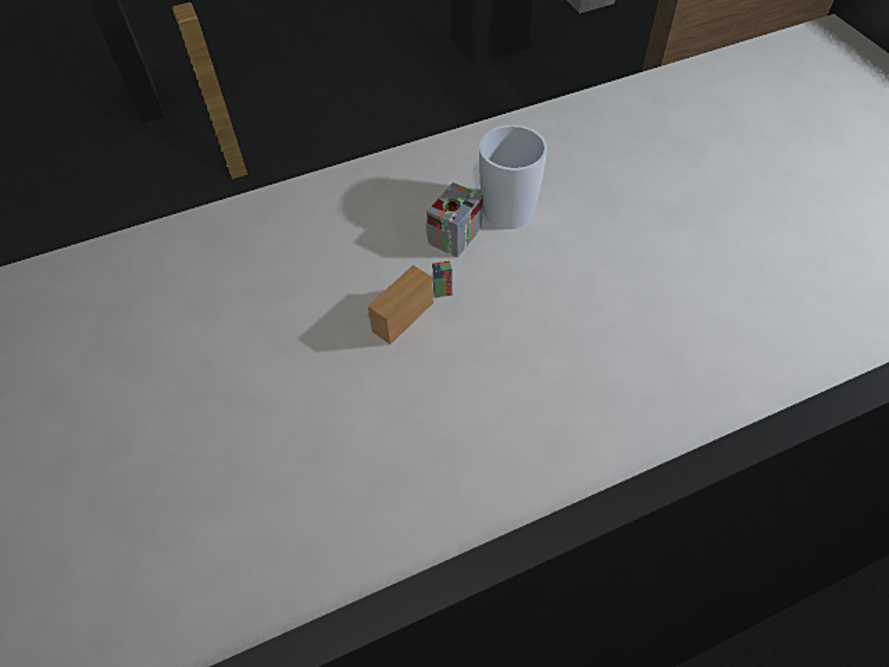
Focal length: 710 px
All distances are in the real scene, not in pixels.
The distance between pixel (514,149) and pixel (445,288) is 21.9 centimetres.
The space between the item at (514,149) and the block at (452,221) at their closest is 0.8 centimetres.
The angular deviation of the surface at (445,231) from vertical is 0°.
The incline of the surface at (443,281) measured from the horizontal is 90°.
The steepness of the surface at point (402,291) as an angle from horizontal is 1°.
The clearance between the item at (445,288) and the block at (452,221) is 5.1 centimetres.
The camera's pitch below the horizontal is 55°.
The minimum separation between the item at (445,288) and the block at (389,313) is 0.8 centimetres.
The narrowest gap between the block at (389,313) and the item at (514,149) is 14.9 centimetres.
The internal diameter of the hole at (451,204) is 2.3 centimetres.
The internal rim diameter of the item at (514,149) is 7.9 centimetres.
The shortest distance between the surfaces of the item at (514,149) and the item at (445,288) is 11.7 centimetres.
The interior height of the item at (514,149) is 11.1 centimetres.
